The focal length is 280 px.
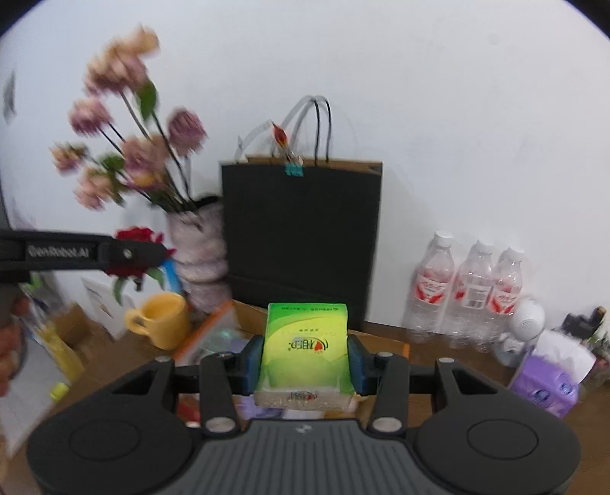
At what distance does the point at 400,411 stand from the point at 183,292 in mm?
689

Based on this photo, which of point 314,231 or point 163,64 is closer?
point 314,231

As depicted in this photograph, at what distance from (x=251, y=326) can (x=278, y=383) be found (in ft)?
1.472

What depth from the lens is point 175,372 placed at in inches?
3.47

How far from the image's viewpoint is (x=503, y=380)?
426 millimetres

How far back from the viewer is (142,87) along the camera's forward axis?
24.3 cm

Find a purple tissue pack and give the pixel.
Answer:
(545, 388)

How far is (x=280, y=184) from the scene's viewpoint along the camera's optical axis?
0.404 m

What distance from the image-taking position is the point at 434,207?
45.2 cm

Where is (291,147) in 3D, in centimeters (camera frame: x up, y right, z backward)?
(22.9, -2.6, -47.7)

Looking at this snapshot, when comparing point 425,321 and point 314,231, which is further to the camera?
point 425,321

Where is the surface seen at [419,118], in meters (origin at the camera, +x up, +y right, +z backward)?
(0.255, 0.186, -0.385)

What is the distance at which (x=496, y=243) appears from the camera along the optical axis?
0.435 m

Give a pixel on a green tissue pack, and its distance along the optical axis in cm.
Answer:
(305, 350), 12.1 cm

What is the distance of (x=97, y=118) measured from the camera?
278 millimetres

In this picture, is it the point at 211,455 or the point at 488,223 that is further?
the point at 488,223

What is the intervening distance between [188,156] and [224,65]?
0.240 meters

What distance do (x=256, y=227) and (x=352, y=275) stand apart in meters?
0.170

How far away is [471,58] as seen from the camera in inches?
11.67
